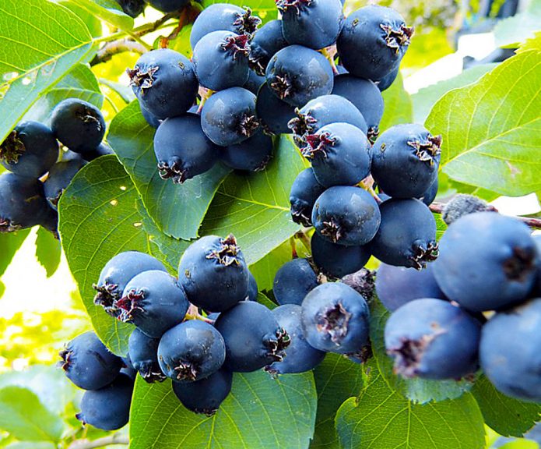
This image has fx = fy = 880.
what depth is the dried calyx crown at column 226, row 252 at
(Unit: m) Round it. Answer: Seen from the camera, the dried calyx crown at column 226, row 252 lies at a depth of 0.14 m.
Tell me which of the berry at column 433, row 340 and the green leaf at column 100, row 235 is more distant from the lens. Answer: Ranking the berry at column 433, row 340 and the green leaf at column 100, row 235 by depth, the farther comes out as the green leaf.
